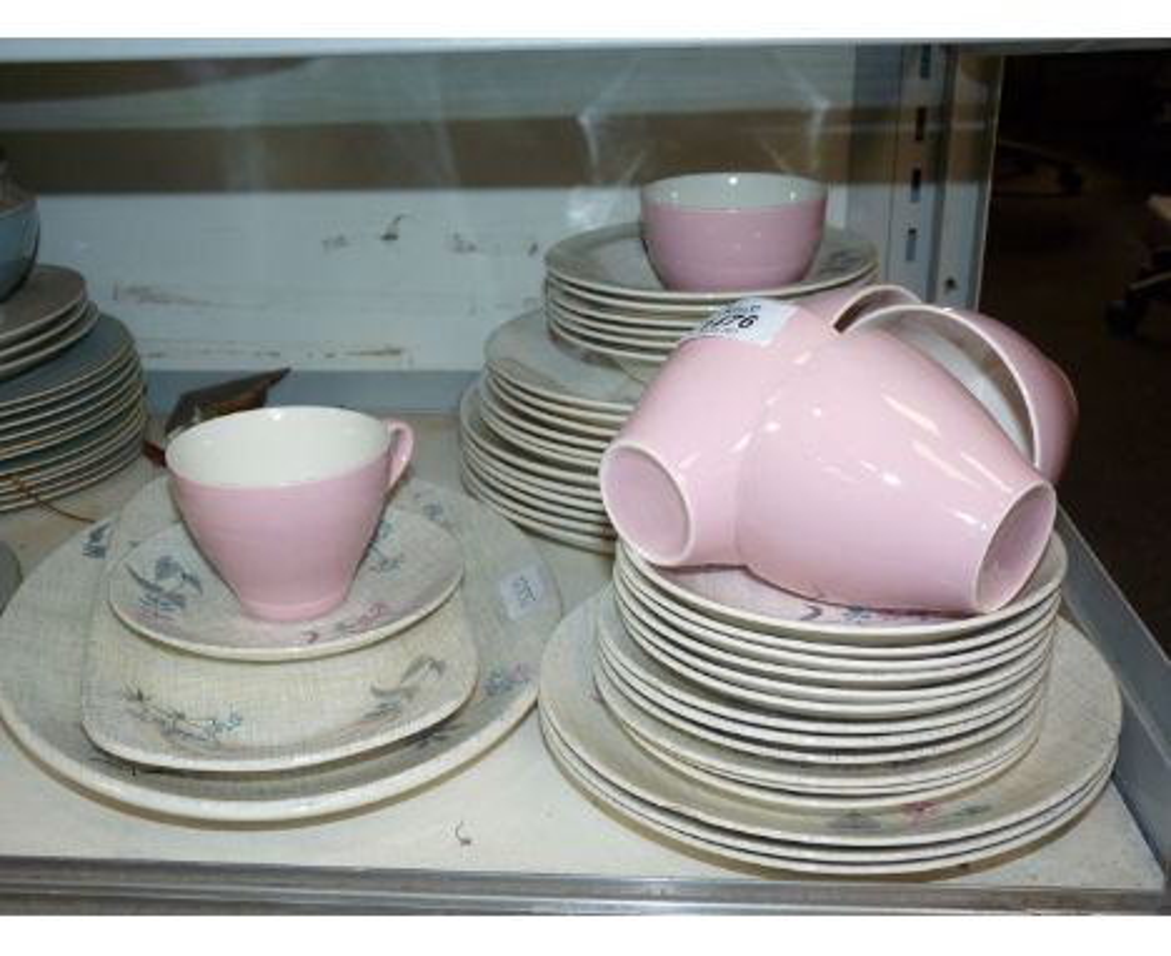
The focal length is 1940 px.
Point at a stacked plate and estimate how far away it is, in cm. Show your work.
Pixel: (826, 719)
Opposite edges: (541, 694), (1112, 744)
Size in the image = sqrt((1112 - 541)^2 + (744 - 694)^2) = 573 px
Physical size: about 23.3 cm
Depth = focal length * physical size / size in the image = 1940 * 23.3 / 573 = 78.9 cm
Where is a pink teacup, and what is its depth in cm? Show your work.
Pixel: (889, 486)
Opposite edges: (756, 429), (1042, 551)
Size in the image = sqrt((1042 - 756)^2 + (551 - 429)^2) = 311 px
Physical size: about 12.4 cm
Depth = focal length * physical size / size in the image = 1940 * 12.4 / 311 = 77.4 cm
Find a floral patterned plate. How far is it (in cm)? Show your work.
Pixel: (907, 827)
Opposite edges: (561, 742), (1107, 767)
Size in the image = sqrt((1107 - 561)^2 + (767 - 742)^2) = 547 px
Physical size: about 22.8 cm
Depth = focal length * physical size / size in the image = 1940 * 22.8 / 547 = 80.9 cm
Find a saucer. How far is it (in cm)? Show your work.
Pixel: (223, 626)
Opposite edges: (113, 609), (459, 581)
Size in the image = sqrt((459 - 113)^2 + (609 - 581)^2) = 347 px
Physical size: about 16.3 cm
Depth = focal length * physical size / size in the image = 1940 * 16.3 / 347 = 91.1 cm
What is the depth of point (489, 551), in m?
0.991
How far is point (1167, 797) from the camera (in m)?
0.805
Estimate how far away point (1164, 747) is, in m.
0.821
